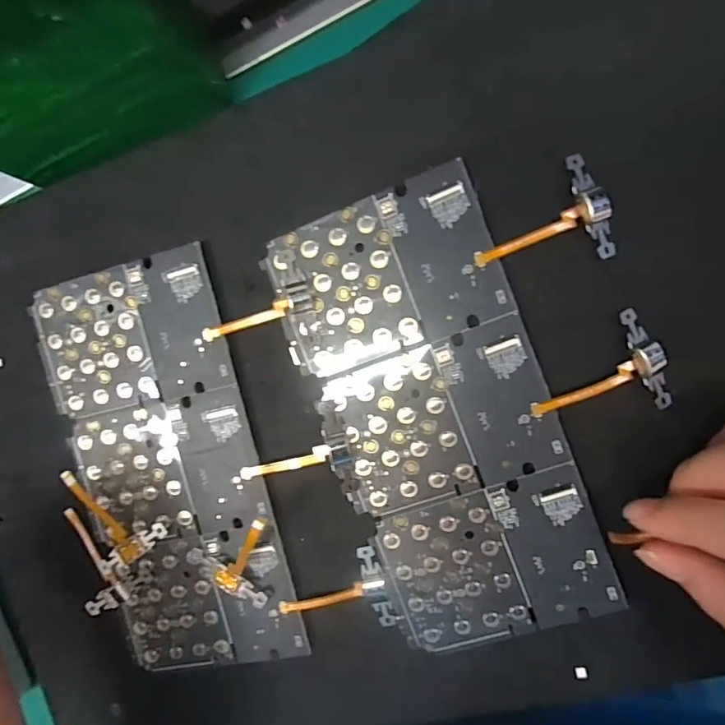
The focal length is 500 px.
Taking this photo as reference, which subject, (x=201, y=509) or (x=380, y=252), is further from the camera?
(x=201, y=509)

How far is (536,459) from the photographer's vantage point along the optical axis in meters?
0.176

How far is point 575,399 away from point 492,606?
82 mm

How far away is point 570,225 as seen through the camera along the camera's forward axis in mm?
166

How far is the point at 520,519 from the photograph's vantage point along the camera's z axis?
0.585ft

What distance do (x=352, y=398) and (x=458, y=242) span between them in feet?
0.220

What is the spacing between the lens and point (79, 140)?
191 millimetres

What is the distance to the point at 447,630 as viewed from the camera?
0.612ft

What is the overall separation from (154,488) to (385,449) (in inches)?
3.83

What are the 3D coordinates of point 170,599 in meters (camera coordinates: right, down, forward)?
(-0.080, 0.099, 0.207)

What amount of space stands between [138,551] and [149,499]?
0.070 feet

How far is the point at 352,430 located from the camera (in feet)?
0.600

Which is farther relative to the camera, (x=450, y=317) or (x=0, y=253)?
(x=0, y=253)

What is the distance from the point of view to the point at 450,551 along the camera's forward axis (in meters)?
0.184

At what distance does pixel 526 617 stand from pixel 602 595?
0.028 metres

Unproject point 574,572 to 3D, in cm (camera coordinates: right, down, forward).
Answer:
(7.6, 7.5, 17.7)

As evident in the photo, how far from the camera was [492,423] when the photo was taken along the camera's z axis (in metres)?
0.177

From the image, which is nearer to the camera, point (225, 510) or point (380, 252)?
point (380, 252)

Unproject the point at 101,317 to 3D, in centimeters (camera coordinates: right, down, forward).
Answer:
(-10.3, -1.8, 19.7)

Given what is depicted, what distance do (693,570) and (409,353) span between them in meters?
0.111

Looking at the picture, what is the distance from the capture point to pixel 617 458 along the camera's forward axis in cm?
17.4
